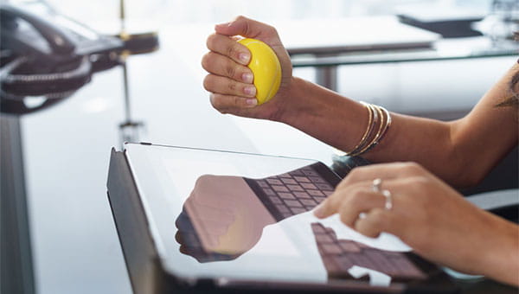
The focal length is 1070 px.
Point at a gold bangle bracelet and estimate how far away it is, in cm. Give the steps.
Position in the image: (368, 130)
Opposite edges: (355, 152), (374, 108)
Size in pixels = √((374 - 355)² + (152 - 108)²) = 48 px
Physical size ≈ 5.1 cm
Depth = focal length · physical size / size in pixels = 1070 · 5.1 / 48 = 113.7 cm
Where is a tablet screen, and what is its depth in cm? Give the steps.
Position in the image: (253, 219)
Opposite edges: (137, 182), (425, 273)
Size in pixels = √((425 - 137)² + (273 - 182)²) = 302 px
Physical size ≈ 21.3 cm
Depth = focal length · physical size / size in pixels = 1070 · 21.3 / 302 = 75.5 cm
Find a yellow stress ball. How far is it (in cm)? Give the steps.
Position in the image: (264, 69)
Opposite edges: (255, 39), (271, 98)
Size in pixels = √((271 - 255)² + (98 - 39)²) = 61 px
Physical size ≈ 5.8 cm
Depth = focal length · physical size / size in pixels = 1070 · 5.8 / 61 = 101.7 cm
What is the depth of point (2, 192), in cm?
101.8
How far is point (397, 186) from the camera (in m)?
0.745
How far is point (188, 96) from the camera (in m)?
1.313
